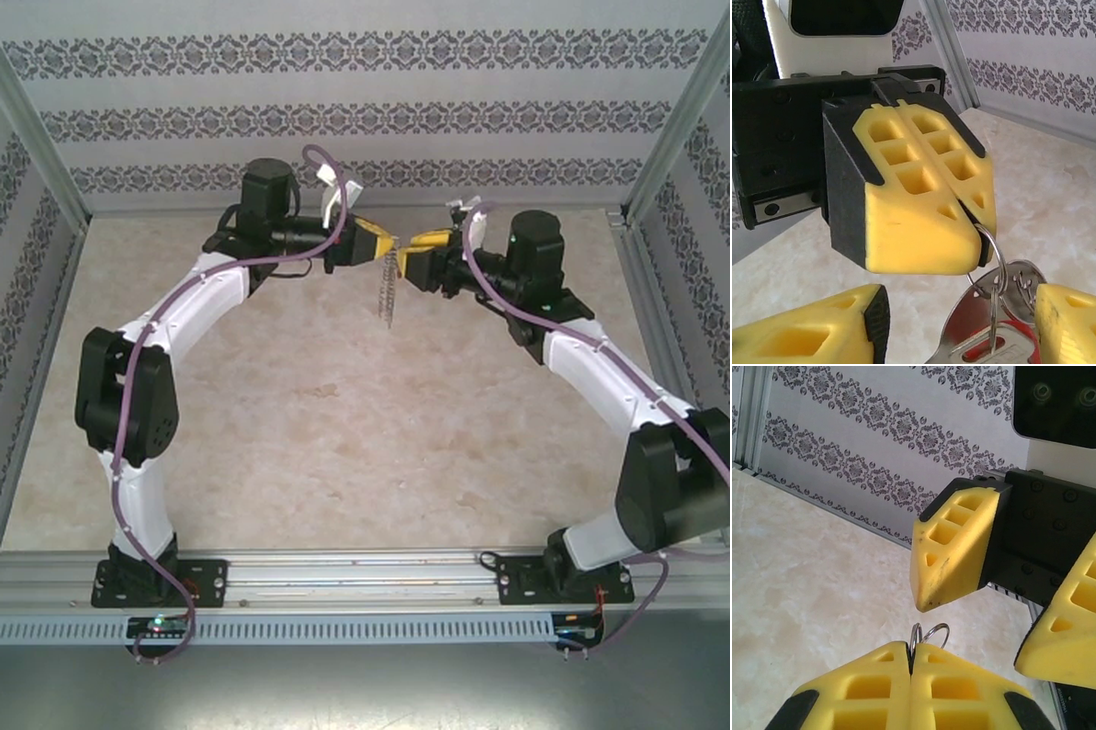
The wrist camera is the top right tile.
To point right at the keys at [986, 355], I need to shift 0.008 m right and 0.024 m down.
